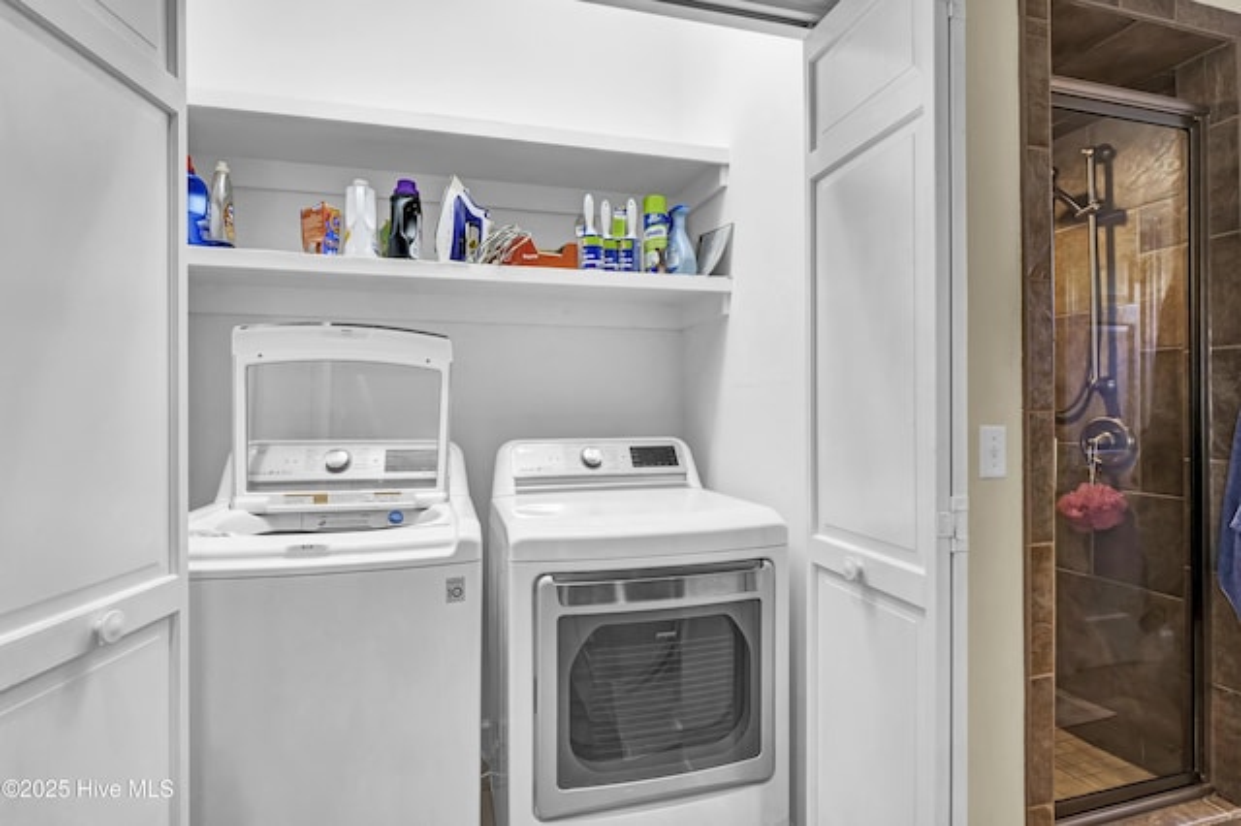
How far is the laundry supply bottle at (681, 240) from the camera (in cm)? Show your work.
Edge pixels: (681, 204), (681, 274)
Real span ≈ 23.0 cm
Span in the image = 274 - 204 = 70 px
Focal length ≈ 700 px
Depth = focal length * real span / span in the image = 700 * 23.0 / 70 = 230.0 cm
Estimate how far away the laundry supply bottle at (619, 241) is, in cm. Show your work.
Edge pixels: (621, 210), (618, 271)
Real span ≈ 19.5 cm
Span in the image = sqrt((621 - 618)^2 + (271 - 210)^2) = 61 px
Depth = focal length * real span / span in the image = 700 * 19.5 / 61 = 223.8 cm
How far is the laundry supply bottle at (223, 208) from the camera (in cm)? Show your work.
Edge pixels: (219, 160), (222, 245)
Real span ≈ 23.7 cm
Span in the image = sqrt((222 - 219)^2 + (245 - 160)^2) = 85 px
Depth = focal length * real span / span in the image = 700 * 23.7 / 85 = 195.2 cm
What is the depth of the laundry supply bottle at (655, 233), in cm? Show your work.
Edge pixels: (656, 194), (654, 272)
Real span ≈ 25.6 cm
Span in the image = sqrt((656 - 654)^2 + (272 - 194)^2) = 78 px
Depth = focal length * real span / span in the image = 700 * 25.6 / 78 = 229.7 cm
